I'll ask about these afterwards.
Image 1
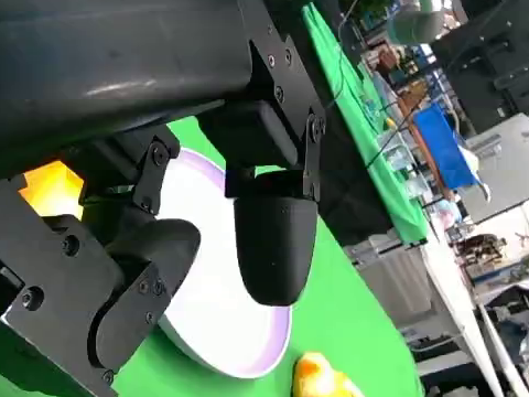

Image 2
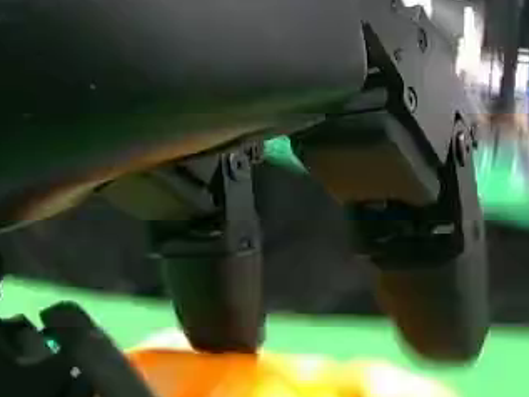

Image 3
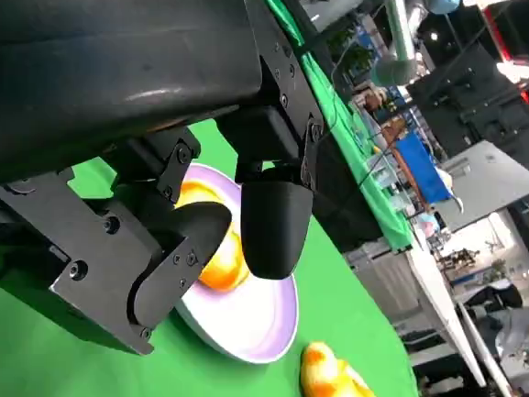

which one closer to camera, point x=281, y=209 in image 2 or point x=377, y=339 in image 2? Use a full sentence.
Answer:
Comparing point x=281, y=209 in image 2 and point x=377, y=339 in image 2, the smaller distance from the camera belongs to point x=377, y=339 in image 2.
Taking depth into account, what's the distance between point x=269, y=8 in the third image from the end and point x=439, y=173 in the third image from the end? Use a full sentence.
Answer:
The distance separating point x=269, y=8 in the third image from the end and point x=439, y=173 in the third image from the end is roughly 610mm.
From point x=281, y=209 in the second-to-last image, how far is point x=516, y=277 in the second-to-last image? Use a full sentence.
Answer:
As the crow flies, point x=281, y=209 in the second-to-last image to point x=516, y=277 in the second-to-last image is 345mm.
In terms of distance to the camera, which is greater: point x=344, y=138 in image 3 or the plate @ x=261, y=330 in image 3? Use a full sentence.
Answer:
Between point x=344, y=138 in image 3 and the plate @ x=261, y=330 in image 3, the object deeper in the scene is point x=344, y=138 in image 3.
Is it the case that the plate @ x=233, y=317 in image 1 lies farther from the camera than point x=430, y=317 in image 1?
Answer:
no
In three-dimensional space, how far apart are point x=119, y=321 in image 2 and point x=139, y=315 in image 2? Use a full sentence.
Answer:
Between point x=119, y=321 in image 2 and point x=139, y=315 in image 2, the distance is 20mm.
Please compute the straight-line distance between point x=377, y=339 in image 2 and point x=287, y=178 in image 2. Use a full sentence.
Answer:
The 3D distance between point x=377, y=339 in image 2 and point x=287, y=178 in image 2 comes to 466mm.
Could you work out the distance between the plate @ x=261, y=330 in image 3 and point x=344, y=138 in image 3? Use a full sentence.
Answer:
The direct distance between the plate @ x=261, y=330 in image 3 and point x=344, y=138 in image 3 works out to 797mm.
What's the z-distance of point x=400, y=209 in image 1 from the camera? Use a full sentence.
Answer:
Point x=400, y=209 in image 1 sits 1114mm from the camera.
